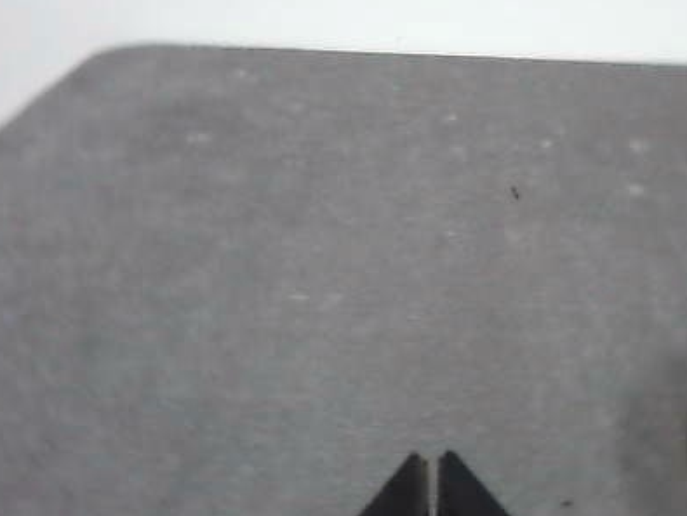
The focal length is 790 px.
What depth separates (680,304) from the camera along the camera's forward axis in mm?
364

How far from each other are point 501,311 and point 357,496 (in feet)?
0.42

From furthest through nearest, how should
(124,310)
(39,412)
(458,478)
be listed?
(124,310) > (39,412) > (458,478)

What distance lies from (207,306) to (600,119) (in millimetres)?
347

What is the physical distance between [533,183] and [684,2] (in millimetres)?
297

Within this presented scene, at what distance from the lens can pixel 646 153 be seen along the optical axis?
0.52 metres

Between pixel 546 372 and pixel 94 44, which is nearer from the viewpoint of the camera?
pixel 546 372

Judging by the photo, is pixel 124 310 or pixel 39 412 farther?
pixel 124 310

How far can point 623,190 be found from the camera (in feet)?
1.55

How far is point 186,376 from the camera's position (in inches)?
12.83

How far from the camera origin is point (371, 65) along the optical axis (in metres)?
0.68

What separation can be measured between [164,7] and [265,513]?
1.806 ft

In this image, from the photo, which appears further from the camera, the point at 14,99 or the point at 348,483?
the point at 14,99

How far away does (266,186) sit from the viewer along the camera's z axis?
476 millimetres

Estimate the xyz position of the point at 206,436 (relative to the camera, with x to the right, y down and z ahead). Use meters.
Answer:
(-0.050, 0.066, 0.295)

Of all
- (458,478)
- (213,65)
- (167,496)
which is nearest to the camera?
(458,478)

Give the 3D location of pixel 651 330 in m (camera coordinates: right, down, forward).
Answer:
(0.140, 0.033, 0.346)

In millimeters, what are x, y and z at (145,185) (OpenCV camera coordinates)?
(-114, -42, 479)

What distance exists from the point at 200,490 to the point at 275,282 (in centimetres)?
13.2

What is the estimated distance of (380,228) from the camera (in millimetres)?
432

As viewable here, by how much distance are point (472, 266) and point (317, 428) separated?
0.14 m

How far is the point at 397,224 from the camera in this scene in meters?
0.43

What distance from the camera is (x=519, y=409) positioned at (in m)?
0.30
